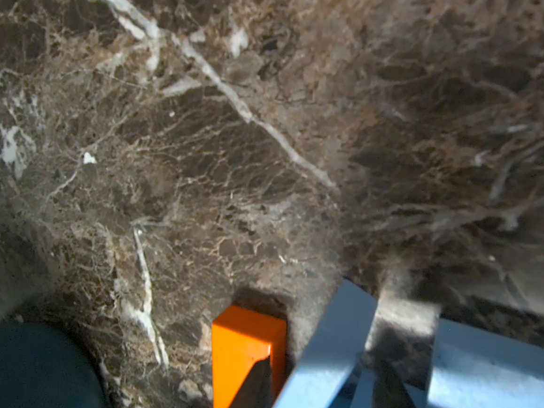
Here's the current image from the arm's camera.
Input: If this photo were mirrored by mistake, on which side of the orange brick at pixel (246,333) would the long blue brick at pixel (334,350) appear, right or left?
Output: Left.
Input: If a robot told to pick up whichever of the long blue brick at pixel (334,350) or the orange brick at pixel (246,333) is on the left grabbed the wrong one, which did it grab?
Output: The long blue brick.
